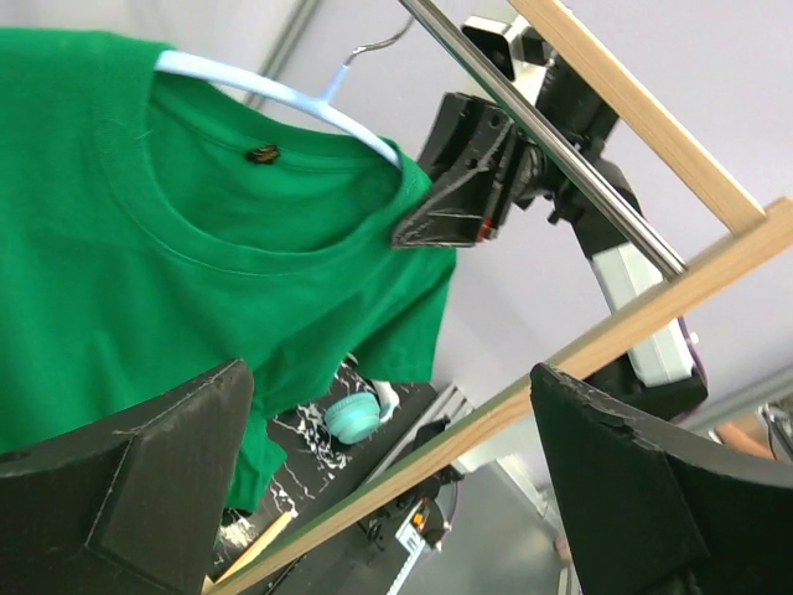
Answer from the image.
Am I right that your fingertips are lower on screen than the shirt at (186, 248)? Yes.
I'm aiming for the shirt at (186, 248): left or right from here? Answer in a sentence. In the photo, the shirt at (186, 248) is found to the left of the gripper.
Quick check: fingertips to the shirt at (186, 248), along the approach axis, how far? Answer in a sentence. Moving straight along its axis, the tool tip reaches the level of the shirt at (186, 248) after 4.9 inches.
